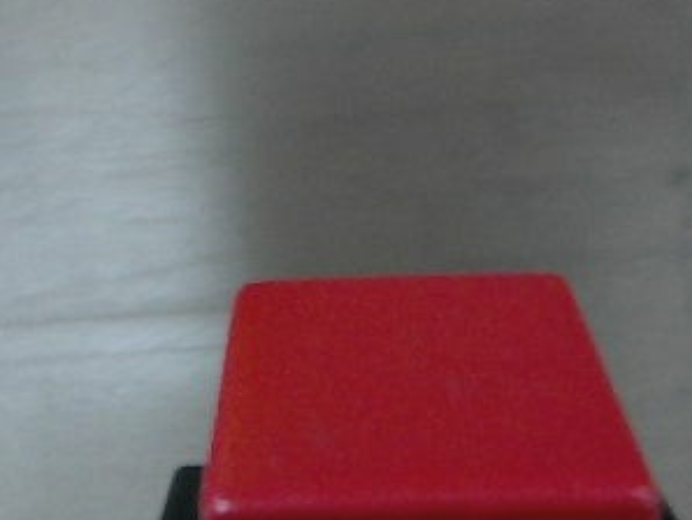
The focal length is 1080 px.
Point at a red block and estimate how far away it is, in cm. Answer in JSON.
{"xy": [430, 504], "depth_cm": 11.3}
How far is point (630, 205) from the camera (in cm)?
24.9
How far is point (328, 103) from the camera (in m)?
0.249
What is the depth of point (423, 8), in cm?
24.3
